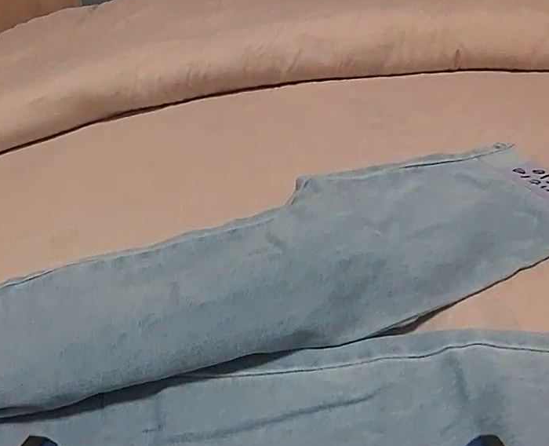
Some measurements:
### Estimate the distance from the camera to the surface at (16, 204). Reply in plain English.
Maybe 50.6 centimetres.

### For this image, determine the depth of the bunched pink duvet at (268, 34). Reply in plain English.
Roughly 64.8 centimetres.

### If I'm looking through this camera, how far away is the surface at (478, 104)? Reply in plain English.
53.6 centimetres or so.

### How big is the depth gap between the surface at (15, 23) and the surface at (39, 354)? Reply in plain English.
The gap is 106.8 centimetres.

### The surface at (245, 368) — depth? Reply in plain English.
I'd say 25.3 centimetres.

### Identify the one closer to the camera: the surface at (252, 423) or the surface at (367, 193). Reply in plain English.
The surface at (252, 423), by the look of it.

